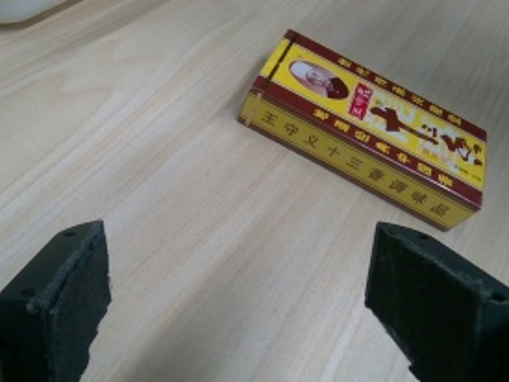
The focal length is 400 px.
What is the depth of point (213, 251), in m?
0.166
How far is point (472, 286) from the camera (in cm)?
6.9
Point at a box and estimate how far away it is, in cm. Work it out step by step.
Pixel: (326, 106)
Edge pixels: (261, 72), (482, 189)
Size in pixels = √((482 - 261)² + (189 - 72)²) = 250 px
True size ≈ 11.6 cm
Distance = focal length · true size / size in pixels = 400 · 11.6 / 250 = 18.6 cm
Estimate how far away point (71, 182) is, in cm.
16.7
